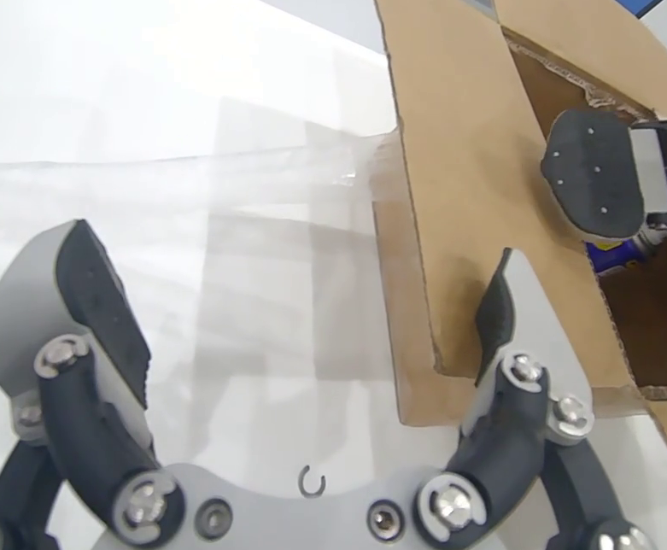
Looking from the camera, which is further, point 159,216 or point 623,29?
point 623,29

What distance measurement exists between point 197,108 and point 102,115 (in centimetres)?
7.5

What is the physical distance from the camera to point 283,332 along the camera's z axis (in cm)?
28.8

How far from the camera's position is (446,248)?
0.432ft

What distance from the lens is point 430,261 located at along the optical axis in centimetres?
12.6

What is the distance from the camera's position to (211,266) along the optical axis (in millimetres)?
277

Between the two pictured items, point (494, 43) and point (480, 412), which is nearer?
point (480, 412)

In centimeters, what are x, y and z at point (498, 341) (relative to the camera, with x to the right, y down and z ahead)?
(3.9, 1.5, 10.2)

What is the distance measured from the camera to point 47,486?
7.8cm

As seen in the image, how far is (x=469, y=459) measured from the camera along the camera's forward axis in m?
0.074

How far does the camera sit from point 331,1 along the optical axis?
5.385 feet

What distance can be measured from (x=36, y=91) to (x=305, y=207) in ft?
0.706

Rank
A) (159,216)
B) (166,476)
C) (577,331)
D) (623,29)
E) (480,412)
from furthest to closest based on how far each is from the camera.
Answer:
1. (623,29)
2. (159,216)
3. (577,331)
4. (480,412)
5. (166,476)

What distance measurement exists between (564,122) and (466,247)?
0.089 metres

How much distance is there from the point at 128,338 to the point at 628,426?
0.505m

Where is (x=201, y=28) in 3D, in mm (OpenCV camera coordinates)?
(-123, -230, 348)

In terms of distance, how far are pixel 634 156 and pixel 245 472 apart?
253 millimetres

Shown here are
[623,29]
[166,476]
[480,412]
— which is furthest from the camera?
[623,29]

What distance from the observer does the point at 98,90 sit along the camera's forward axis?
27.8cm

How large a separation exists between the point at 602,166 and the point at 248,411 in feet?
0.742

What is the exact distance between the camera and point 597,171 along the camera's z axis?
0.172 metres

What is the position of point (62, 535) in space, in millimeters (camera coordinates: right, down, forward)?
(-131, 127, 193)

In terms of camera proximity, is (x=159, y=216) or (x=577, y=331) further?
(x=159, y=216)
